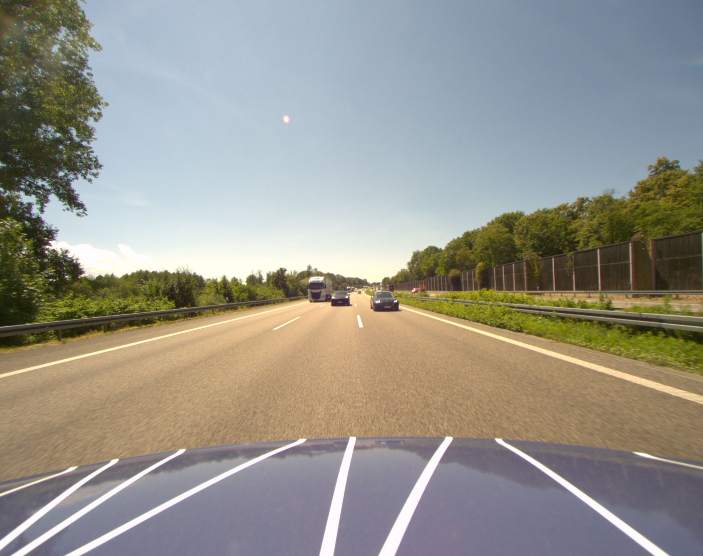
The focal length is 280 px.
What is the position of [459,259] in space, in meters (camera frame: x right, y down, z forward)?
(29.24, -4.80, 77.23)

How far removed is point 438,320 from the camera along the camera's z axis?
14311 mm

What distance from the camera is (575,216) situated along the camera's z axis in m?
69.4

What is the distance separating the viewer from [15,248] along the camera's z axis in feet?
37.5

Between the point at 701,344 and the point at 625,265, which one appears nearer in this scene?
the point at 701,344

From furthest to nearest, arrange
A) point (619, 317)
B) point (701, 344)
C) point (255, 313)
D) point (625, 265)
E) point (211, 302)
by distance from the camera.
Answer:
point (625, 265), point (211, 302), point (255, 313), point (619, 317), point (701, 344)

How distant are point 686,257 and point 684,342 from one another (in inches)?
1066

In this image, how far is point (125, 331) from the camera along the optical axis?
44.7 ft

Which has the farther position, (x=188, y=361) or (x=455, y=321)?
(x=455, y=321)

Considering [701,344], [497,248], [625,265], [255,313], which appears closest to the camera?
[701,344]

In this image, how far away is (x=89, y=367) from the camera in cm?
677

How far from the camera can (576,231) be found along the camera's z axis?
184ft

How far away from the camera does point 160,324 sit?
17.2m

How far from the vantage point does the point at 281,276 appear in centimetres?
5878

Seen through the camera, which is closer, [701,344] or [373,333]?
[701,344]

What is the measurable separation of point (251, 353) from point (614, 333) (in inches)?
399

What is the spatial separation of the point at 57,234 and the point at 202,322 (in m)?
23.9

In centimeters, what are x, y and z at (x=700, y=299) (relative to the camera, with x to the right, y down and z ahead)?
(2566, 163, 2072)

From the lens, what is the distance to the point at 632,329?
6800 millimetres

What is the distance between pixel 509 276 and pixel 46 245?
195 feet

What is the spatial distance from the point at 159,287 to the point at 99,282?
3.54 metres

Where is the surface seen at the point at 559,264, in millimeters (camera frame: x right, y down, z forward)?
(27301, -1745, 37325)

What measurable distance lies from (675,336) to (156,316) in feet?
65.4
